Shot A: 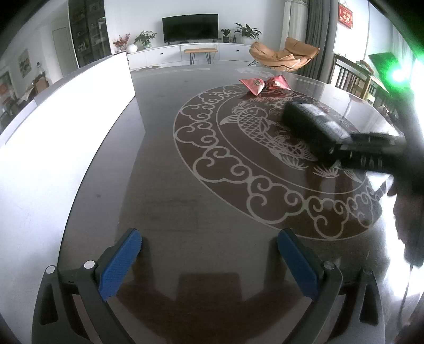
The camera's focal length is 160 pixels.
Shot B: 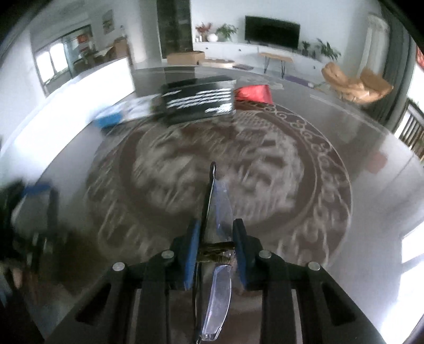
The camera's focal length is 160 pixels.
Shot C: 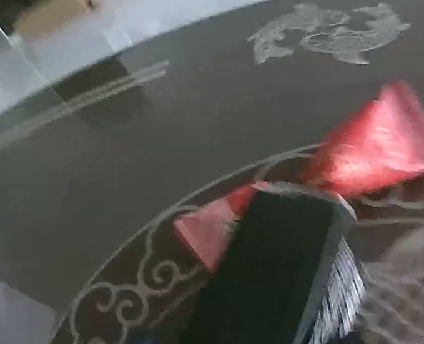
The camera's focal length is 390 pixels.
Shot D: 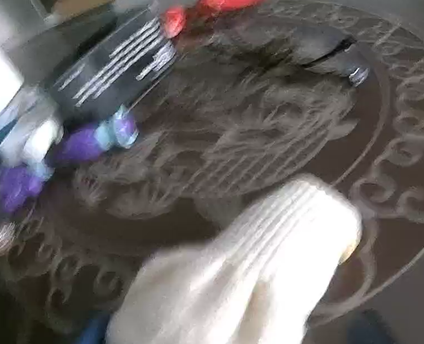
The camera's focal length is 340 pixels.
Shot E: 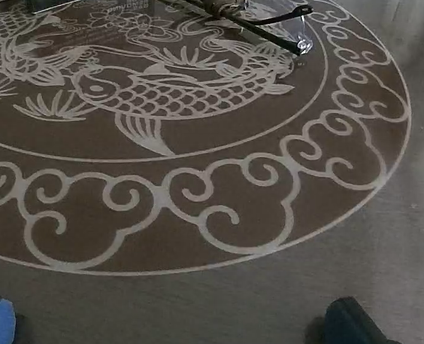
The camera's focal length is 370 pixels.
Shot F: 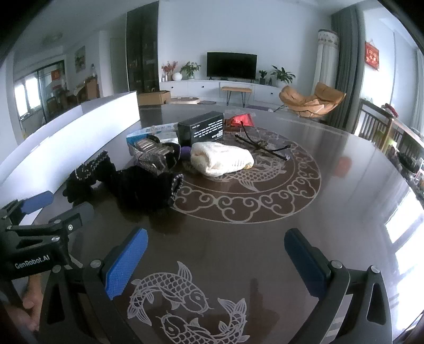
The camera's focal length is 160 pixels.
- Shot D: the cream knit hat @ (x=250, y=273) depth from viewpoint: 10.5 centimetres
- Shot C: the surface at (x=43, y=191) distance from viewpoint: 26.6 centimetres
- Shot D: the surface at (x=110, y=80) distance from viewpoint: 24.6 centimetres
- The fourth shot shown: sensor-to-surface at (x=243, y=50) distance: 28.3 centimetres
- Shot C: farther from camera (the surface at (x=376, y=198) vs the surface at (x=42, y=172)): the surface at (x=42, y=172)
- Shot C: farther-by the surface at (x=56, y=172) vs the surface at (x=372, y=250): 13.4 centimetres
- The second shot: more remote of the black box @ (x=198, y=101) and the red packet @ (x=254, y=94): the red packet
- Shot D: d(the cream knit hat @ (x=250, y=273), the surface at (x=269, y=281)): 0.6 centimetres
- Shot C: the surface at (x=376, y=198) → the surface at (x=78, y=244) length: 15.7 centimetres
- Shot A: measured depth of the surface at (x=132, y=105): 25.8 centimetres
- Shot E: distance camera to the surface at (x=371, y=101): 18.4 centimetres
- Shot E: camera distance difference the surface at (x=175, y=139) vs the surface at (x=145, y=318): 4.7 centimetres
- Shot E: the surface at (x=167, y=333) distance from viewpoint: 10.1 centimetres
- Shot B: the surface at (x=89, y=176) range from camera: 16.0 centimetres
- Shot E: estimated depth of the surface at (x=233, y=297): 11.0 centimetres
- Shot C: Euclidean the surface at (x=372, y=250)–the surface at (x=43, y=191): 22.5 centimetres
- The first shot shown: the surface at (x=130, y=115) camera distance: 23.6 centimetres
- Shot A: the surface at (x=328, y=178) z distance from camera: 15.7 centimetres
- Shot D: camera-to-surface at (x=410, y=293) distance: 11.5 centimetres
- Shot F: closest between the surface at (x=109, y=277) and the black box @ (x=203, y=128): the surface at (x=109, y=277)
